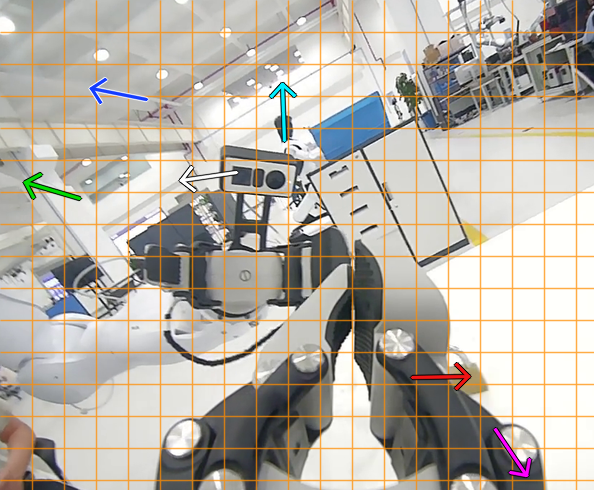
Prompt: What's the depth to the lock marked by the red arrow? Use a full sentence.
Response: The estimated depth of the lock marked by the red arrow from the camera is 32 centimetres.

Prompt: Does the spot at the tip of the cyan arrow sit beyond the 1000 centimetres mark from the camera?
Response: No

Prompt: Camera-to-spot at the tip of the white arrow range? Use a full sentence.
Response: The z-distance from the camera to the spot at the tip of the white arrow is 604 centimetres.

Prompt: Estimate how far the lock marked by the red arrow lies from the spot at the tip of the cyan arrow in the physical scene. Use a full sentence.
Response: The spot at the tip of the cyan arrow and the lock marked by the red arrow are 654 centimetres apart.

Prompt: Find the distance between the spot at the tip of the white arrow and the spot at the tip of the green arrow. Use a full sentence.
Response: The spot at the tip of the green arrow lies at a distance from the spot at the tip of the white arrow of about 215 centimetres.

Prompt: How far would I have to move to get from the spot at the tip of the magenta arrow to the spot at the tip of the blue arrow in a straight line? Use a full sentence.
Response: The distance separating the spot at the tip of the magenta arrow and the spot at the tip of the blue arrow is roughly 590 centimetres.

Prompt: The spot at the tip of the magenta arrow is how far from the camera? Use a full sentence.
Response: The distance from the camera to the spot at the tip of the magenta arrow is 6 centimetres.

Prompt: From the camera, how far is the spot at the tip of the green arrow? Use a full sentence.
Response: Along the camera's viewing axis, the spot at the tip of the green arrow is 444 centimetres out.

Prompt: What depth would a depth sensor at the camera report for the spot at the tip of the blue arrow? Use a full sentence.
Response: Measured from the camera, the spot at the tip of the blue arrow is 482 centimetres away.

